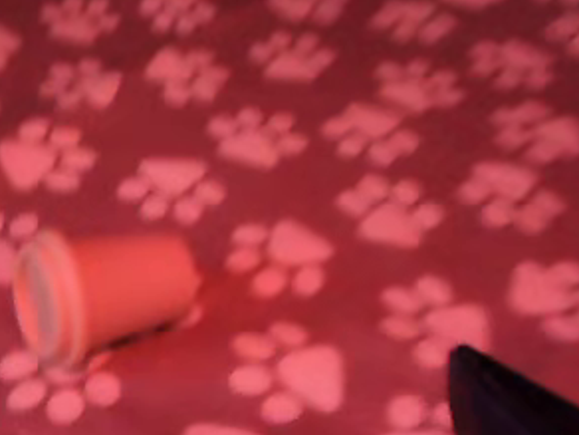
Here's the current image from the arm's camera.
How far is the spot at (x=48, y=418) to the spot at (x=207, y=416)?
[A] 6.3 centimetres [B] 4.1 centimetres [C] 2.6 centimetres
[B]

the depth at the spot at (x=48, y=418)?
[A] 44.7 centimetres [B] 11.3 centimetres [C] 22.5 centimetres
[C]

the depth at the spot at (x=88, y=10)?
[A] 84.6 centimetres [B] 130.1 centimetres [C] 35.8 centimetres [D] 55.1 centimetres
[C]

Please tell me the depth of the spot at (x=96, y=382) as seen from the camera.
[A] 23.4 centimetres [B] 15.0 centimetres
[A]

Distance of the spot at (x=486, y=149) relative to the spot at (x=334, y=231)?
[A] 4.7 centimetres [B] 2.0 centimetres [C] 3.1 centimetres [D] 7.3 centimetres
[D]

